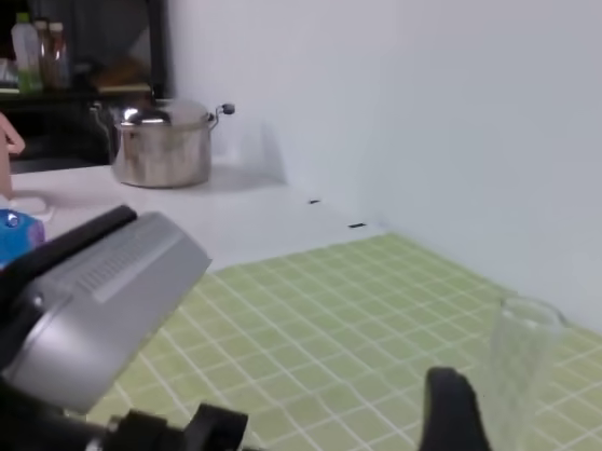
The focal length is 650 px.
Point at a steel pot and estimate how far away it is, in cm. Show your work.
Location: (161, 139)
Opposite edges: (173, 98), (173, 187)
Apparent size = 187 - 98 = 89 px
Real size ≈ 18.4 cm
Depth = focal length * real size / apparent size = 650 * 18.4 / 89 = 134.4 cm
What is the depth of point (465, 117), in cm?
93.2
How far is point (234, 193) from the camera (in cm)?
129.2
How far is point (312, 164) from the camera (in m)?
1.288
